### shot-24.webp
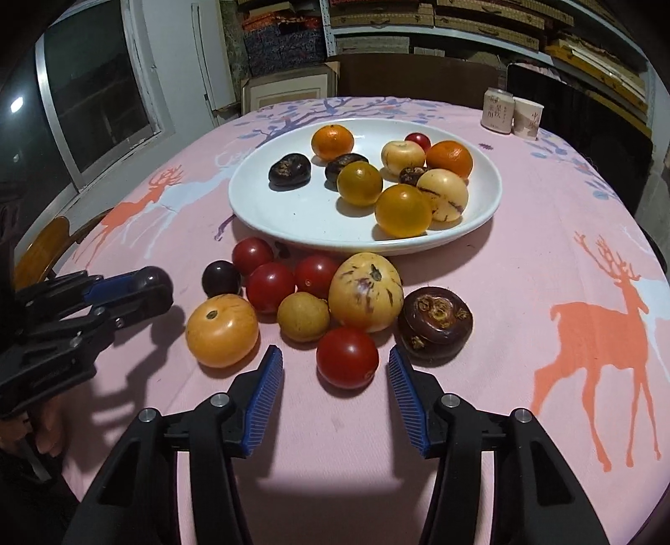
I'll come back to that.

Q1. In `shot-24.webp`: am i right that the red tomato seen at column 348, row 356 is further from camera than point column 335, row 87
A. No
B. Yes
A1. A

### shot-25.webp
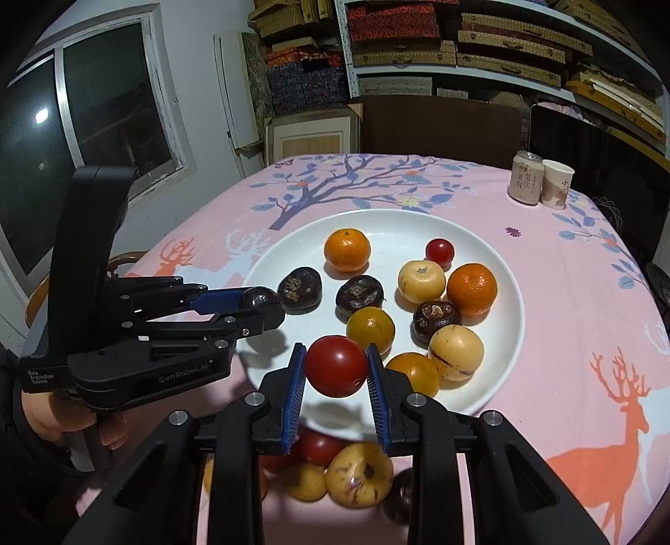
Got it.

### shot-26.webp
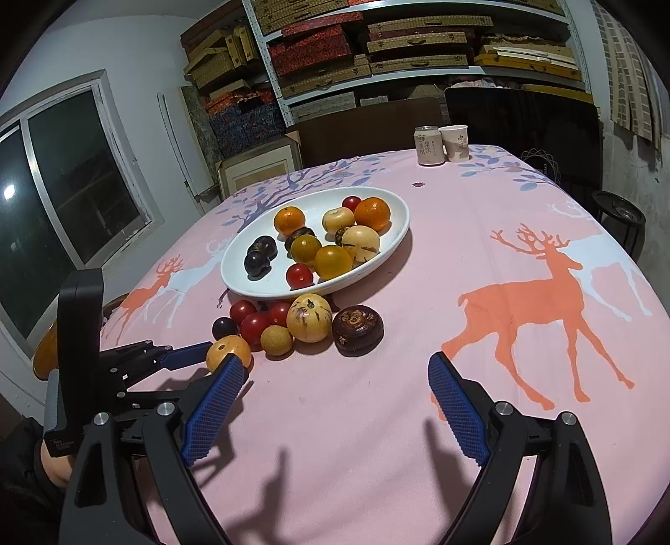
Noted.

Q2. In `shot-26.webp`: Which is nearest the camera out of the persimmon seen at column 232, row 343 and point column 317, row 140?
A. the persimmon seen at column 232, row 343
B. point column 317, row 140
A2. A

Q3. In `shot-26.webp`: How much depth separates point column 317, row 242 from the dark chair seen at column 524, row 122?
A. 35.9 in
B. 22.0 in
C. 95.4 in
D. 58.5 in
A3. B

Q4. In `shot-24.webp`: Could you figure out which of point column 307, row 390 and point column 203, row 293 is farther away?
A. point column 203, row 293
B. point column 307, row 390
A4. A

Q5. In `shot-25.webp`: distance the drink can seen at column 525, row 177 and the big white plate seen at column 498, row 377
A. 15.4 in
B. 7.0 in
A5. A

